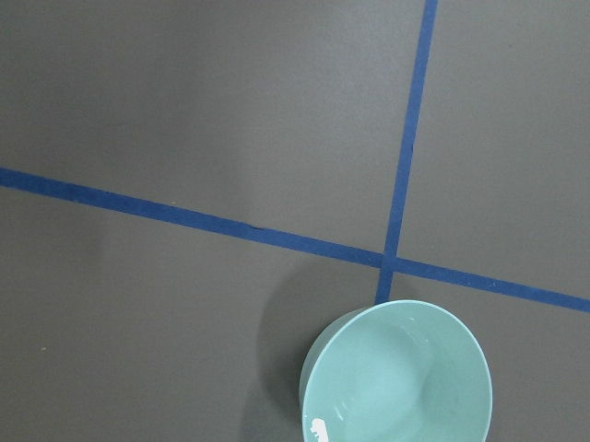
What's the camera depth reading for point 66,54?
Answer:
245mm
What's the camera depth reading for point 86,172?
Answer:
245mm
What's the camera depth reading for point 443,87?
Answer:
306mm
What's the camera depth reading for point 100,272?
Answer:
244mm
